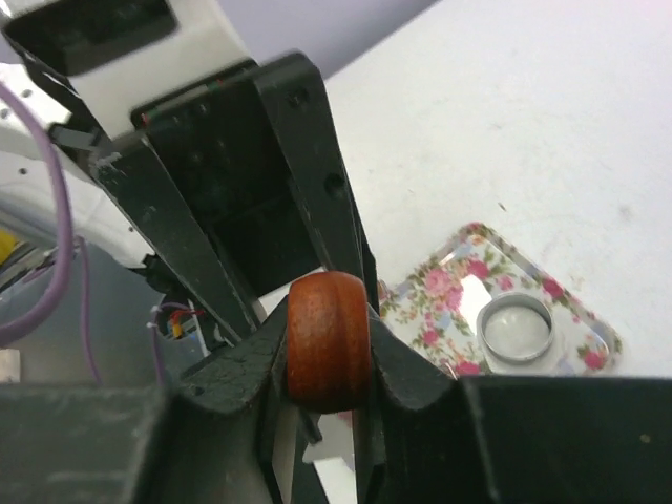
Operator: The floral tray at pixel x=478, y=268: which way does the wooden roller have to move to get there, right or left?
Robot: right
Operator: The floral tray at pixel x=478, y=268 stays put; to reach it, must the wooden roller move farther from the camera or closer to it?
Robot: farther
